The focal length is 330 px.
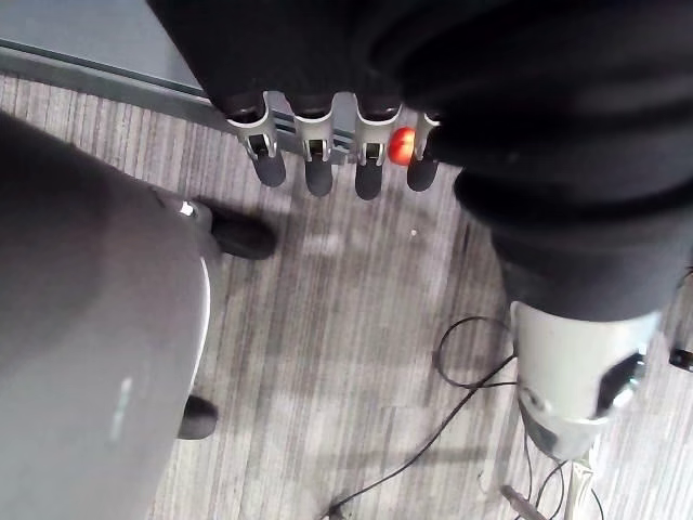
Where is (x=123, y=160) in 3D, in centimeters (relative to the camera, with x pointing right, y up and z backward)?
(-35.5, 16.5, -50.1)

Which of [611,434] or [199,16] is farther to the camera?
[611,434]

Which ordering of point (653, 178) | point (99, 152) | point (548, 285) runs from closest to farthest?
point (653, 178), point (548, 285), point (99, 152)

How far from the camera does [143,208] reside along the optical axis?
6.86 inches

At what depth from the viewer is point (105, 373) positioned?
0.434 feet

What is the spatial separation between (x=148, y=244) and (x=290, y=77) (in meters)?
0.130

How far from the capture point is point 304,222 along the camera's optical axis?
580 millimetres

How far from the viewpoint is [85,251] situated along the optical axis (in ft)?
0.408

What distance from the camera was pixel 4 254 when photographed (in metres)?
0.097

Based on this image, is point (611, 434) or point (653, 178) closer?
point (653, 178)

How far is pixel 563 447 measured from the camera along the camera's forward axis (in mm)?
118

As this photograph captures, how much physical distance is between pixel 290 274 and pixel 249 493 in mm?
411

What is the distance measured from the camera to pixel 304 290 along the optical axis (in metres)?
0.592

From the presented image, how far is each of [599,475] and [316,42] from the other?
3.823 ft

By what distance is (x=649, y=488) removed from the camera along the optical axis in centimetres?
91.5

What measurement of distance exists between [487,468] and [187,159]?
2.835ft

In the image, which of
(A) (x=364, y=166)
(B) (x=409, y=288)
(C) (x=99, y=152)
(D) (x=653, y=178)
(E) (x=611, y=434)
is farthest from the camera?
(E) (x=611, y=434)

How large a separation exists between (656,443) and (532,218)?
49.04 inches

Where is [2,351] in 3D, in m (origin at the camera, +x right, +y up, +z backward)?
(-0.104, -0.024, -0.095)

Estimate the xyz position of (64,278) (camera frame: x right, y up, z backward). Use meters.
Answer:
(-0.102, -0.003, -0.115)

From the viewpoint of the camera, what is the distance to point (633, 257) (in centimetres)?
6.4

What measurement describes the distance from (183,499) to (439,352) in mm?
538

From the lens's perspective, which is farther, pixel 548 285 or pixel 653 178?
pixel 548 285
